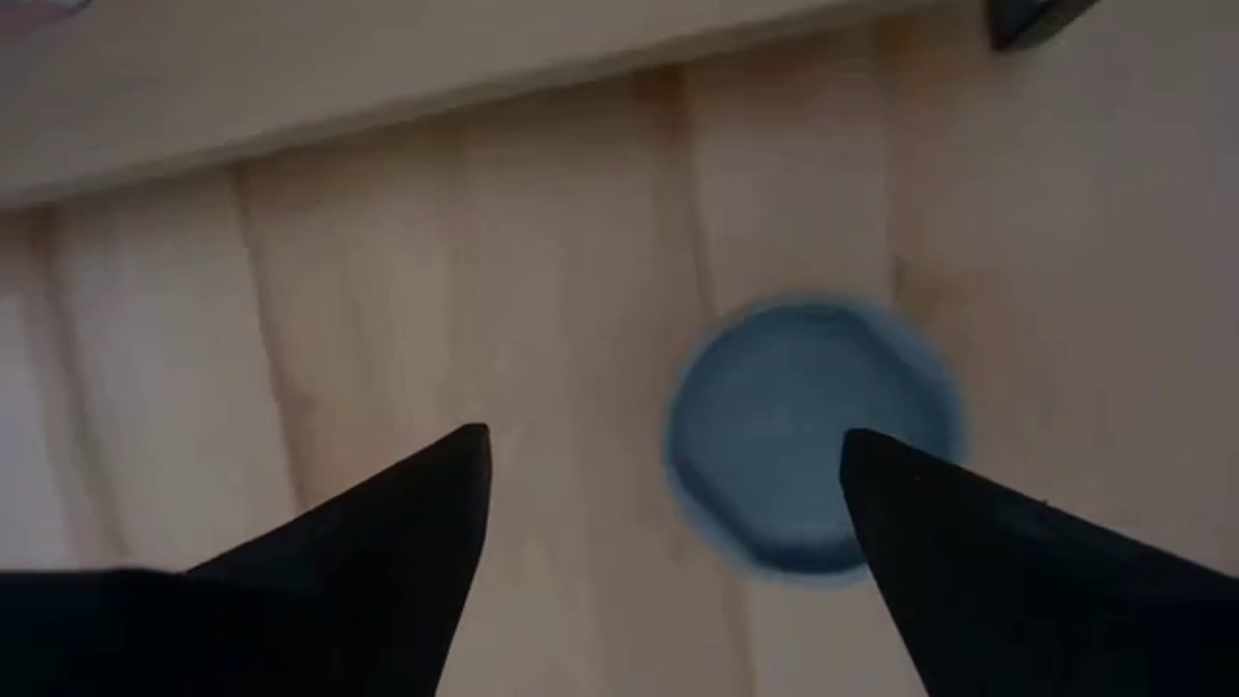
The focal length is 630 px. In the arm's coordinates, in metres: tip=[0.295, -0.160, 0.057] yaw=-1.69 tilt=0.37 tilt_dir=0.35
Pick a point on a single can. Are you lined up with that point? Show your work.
Single can: at (814, 436)
Going straight down, the gripper lands at: (698, 428)
Offset right in the image ≈ 0.027 m
Offset up in the image ≈ -0.001 m
Image right, in the arm's axes = (cos(yaw), sin(yaw)) = (cos(-1.69), sin(-1.69)) = (-0.119, -0.993)
Image up, in the arm's axes = (-sin(yaw), cos(yaw)) = (0.993, -0.119)
Move = offset right * image right + offset up * image up = 0.027 * (-0.119, -0.993) + (-0.001) * (0.993, -0.119) = (-0.004, -0.027) m
Goal = tip + move = (0.295, -0.160) + (-0.004, -0.027) = (0.291, -0.187) m
Distance to move = sqrt((-0.004)^2 + (-0.027)^2) = 0.027 m
Lined up (within 0.02 m)? 0.027 >= 0.02, so no
